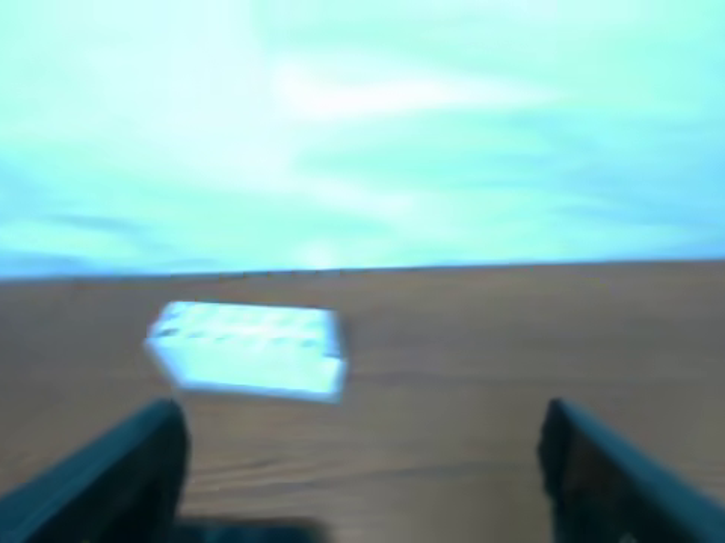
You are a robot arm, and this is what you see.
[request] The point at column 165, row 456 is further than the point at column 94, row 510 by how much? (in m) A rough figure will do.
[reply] 0.02
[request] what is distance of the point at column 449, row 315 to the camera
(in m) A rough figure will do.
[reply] 0.59
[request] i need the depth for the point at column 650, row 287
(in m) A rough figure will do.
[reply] 0.59
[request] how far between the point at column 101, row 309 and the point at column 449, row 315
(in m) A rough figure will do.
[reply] 0.46
